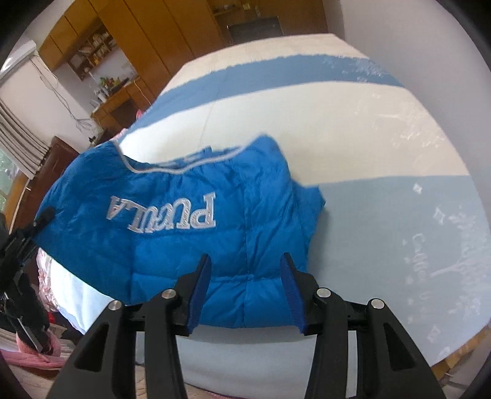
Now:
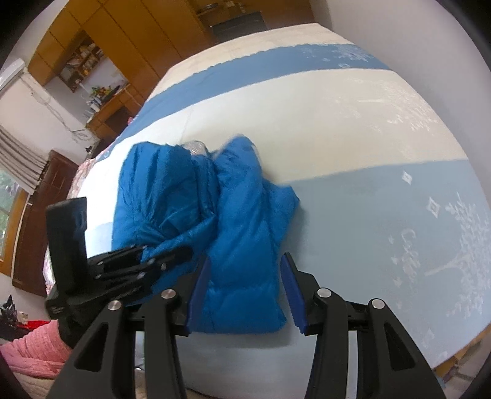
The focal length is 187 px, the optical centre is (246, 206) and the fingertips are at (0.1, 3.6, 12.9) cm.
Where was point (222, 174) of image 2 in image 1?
[250, 171]
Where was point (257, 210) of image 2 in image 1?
[288, 207]
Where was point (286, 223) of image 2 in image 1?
[314, 221]
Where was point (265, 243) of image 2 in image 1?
[297, 238]
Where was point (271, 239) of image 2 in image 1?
[302, 234]
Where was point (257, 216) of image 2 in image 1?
[289, 212]
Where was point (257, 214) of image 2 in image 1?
[289, 211]
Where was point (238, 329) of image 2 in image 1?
[261, 323]
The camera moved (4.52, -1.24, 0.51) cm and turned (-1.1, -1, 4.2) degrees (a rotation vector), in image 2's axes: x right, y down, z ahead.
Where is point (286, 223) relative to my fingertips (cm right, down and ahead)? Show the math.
In image 1: (314, 221)
Lens distortion: too large to triangulate
Estimated depth ≈ 22.0 cm
Right of the camera = (x − centre x) × depth / focal length = (286 − 246) × 22.0 / 187 = 4.7 cm
Down from the camera = (y − centre y) × depth / focal length = (223 − 206) × 22.0 / 187 = 2.0 cm
Offset = (right, down, depth) − fingertips = (4.7, 2.0, 22.0) − (0.1, 3.6, 12.9) = (4.6, -1.6, 9.1) cm
Is that point where the fingertips would close? no
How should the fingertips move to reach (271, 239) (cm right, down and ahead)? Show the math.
In image 1: (302, 234)
Lens distortion: too large to triangulate
Estimated depth ≈ 20.3 cm
Right of the camera = (x − centre x) × depth / focal length = (271 − 246) × 20.3 / 187 = 2.7 cm
Down from the camera = (y − centre y) × depth / focal length = (239 − 206) × 20.3 / 187 = 3.6 cm
Offset = (right, down, depth) − fingertips = (2.7, 3.6, 20.3) − (0.1, 3.6, 12.9) = (2.6, 0.0, 7.4) cm
Is that point where the fingertips would close? no
